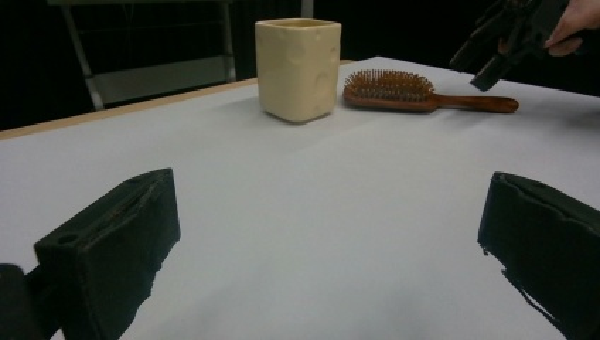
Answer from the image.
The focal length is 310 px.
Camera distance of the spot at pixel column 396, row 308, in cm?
~16.8 centimetres
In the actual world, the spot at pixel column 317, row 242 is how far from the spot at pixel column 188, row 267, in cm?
~8.4 centimetres
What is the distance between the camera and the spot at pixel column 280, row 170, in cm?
~28.9 centimetres
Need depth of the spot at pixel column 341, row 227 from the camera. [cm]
~22.4 centimetres
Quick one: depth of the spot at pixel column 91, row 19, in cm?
~146.6 centimetres
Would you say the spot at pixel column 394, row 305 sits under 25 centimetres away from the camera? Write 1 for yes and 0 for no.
1
